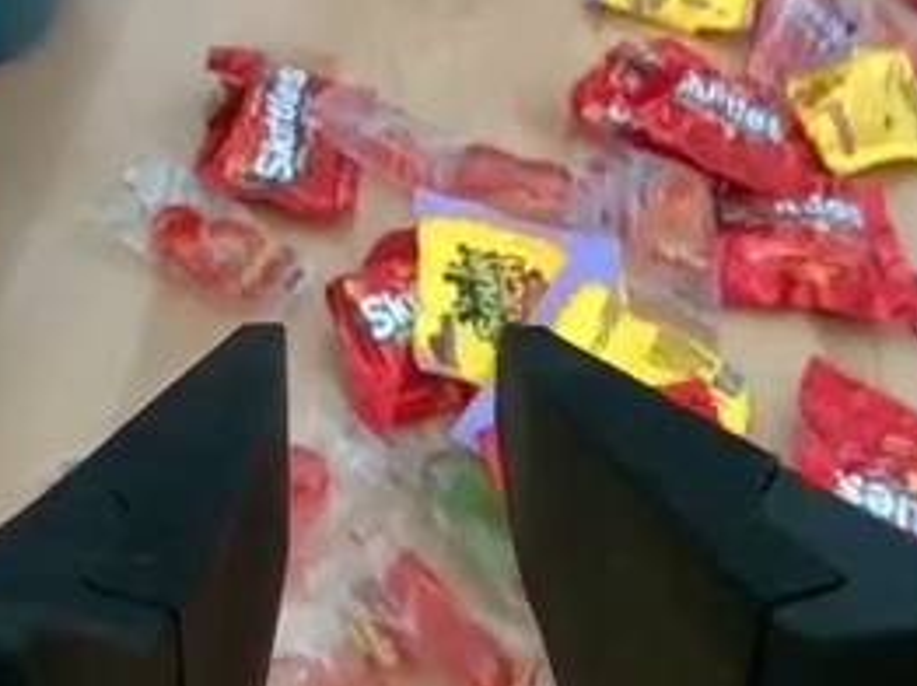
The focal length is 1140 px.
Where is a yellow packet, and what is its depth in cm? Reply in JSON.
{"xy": [862, 103], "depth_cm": 48.3}
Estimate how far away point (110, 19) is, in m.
0.49
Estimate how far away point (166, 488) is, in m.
0.07
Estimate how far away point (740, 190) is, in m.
0.45
